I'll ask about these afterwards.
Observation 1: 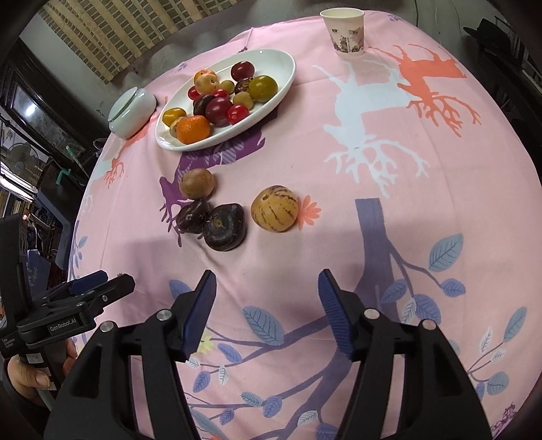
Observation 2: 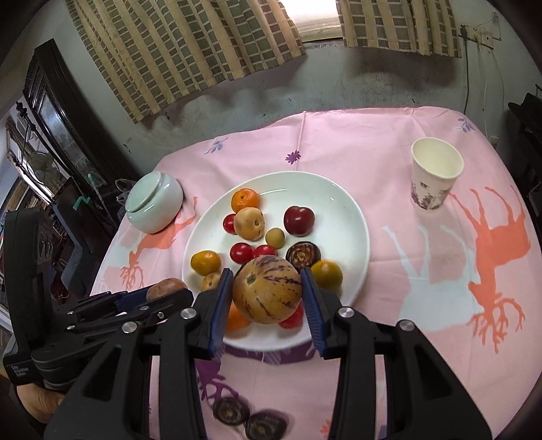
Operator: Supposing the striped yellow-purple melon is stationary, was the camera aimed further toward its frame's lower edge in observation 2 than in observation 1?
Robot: no
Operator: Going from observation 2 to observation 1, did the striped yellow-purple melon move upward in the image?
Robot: yes
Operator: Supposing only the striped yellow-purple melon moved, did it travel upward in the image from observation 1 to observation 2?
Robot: no
